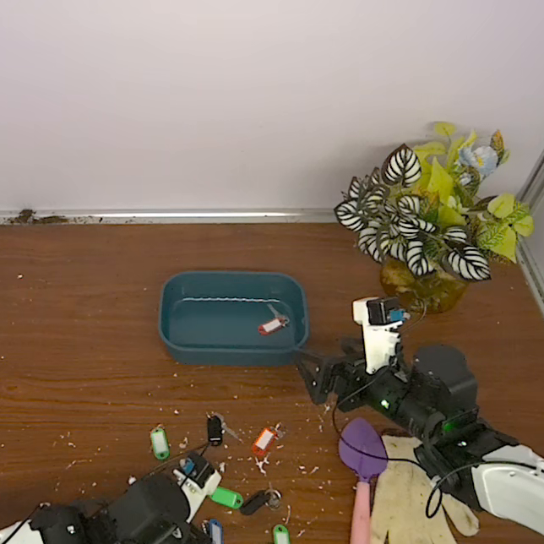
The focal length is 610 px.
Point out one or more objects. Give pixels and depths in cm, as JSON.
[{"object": "potted plant in yellow vase", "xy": [424, 214], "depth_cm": 91.0}, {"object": "purple trowel with pink handle", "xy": [364, 447], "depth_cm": 90.8}]
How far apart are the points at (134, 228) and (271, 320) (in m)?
0.346
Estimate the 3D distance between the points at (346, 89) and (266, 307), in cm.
39.8
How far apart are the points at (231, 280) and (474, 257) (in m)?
0.379
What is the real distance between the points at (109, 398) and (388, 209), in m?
0.530
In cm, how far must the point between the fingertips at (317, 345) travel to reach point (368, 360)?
10.3
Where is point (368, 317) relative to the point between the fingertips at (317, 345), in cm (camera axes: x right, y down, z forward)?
4.5, -4.6, -9.2
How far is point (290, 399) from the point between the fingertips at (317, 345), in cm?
17.0
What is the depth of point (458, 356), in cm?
67.4
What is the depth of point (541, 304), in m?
1.151
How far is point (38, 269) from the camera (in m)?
1.196
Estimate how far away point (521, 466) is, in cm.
59.4
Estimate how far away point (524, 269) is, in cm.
118.9
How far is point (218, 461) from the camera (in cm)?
91.7
